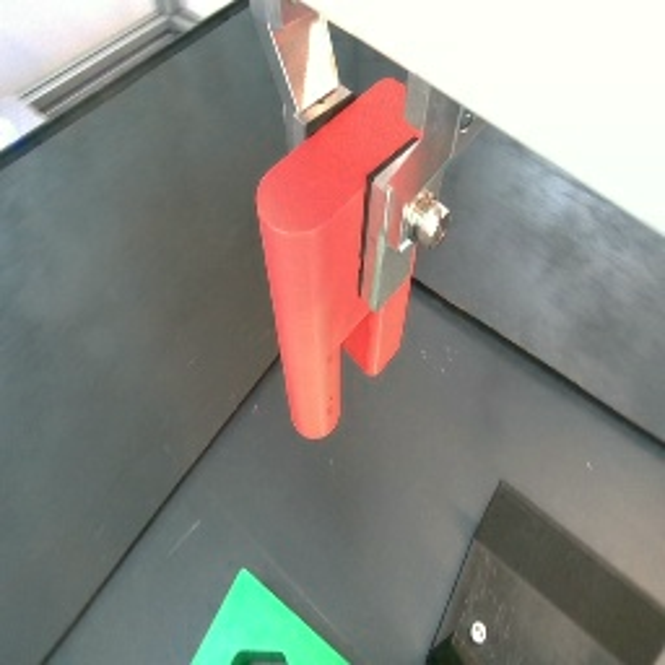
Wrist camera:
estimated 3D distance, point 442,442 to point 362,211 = 26 cm
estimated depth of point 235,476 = 34 cm
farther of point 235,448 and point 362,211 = Point 235,448
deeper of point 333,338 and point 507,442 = Point 507,442
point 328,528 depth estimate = 32 cm
